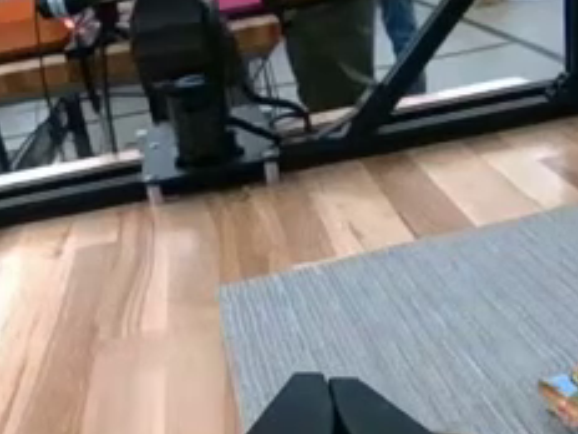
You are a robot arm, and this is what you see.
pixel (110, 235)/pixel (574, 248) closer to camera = Pixel (574, 248).
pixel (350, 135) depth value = 76 centimetres.
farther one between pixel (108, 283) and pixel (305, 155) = Pixel (305, 155).
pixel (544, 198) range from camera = 60 centimetres.
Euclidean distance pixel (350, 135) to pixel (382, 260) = 24 centimetres.
